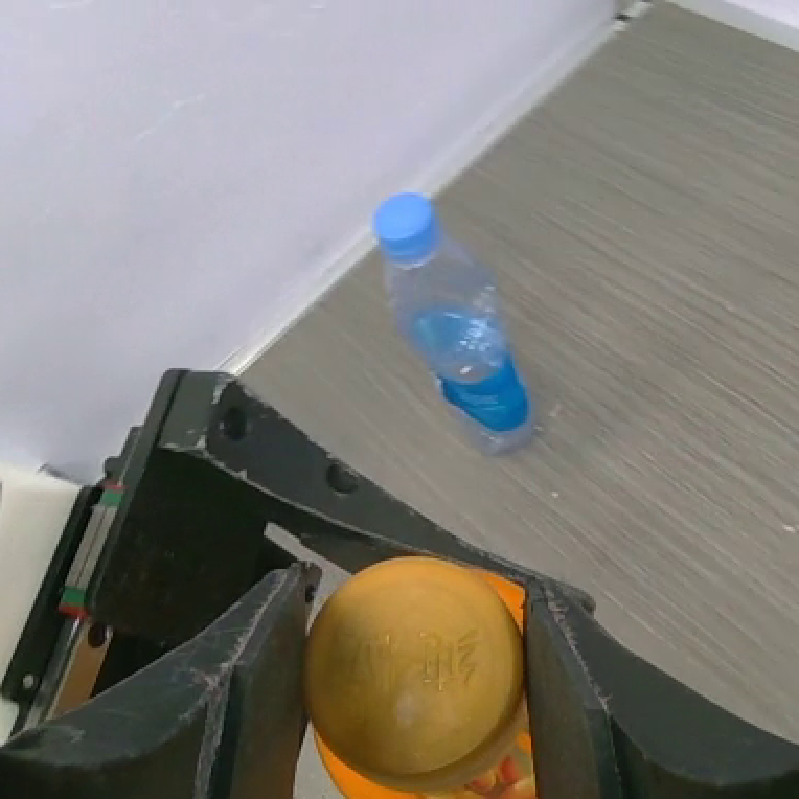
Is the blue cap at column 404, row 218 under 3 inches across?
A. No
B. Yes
B.
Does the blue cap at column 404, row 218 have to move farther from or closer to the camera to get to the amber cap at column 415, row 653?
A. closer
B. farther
A.
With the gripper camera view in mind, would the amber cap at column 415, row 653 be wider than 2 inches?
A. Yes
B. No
B.
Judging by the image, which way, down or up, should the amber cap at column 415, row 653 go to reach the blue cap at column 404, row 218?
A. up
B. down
A.
